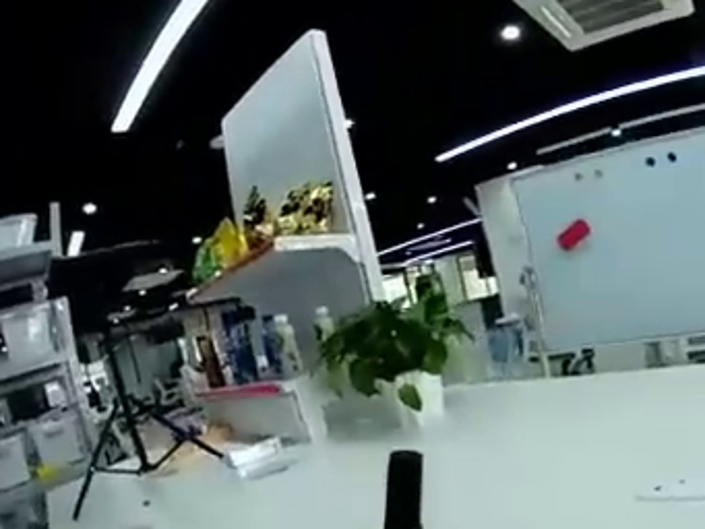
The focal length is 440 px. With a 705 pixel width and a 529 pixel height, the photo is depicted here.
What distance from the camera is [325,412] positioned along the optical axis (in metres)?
1.161

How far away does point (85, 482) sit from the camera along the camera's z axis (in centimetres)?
81.7

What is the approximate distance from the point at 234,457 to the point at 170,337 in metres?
5.956

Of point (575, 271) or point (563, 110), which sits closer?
point (575, 271)

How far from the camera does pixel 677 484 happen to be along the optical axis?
1.173ft

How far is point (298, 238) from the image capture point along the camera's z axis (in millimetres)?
1180

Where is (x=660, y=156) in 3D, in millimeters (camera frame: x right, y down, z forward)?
(847, -361, 993)

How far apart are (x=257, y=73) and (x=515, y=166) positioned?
357.9 cm

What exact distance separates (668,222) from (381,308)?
2.783 ft

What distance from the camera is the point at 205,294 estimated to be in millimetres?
1546

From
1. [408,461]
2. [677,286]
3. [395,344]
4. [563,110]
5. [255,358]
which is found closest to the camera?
[408,461]

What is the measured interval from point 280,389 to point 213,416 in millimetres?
535

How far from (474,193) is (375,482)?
525.8 cm

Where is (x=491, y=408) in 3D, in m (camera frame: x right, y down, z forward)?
(0.318, 0.326, 0.924)

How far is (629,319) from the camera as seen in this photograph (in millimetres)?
1096

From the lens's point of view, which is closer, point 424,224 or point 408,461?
point 408,461

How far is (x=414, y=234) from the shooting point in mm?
5452

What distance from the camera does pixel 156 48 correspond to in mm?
1893

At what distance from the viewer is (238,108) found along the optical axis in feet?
5.851

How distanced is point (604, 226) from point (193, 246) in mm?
4866

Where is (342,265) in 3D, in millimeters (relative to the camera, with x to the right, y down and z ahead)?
(-31, 3, 1341)

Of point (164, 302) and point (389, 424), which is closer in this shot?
point (389, 424)

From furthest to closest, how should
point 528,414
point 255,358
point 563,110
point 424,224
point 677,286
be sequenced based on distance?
point 424,224, point 563,110, point 255,358, point 677,286, point 528,414
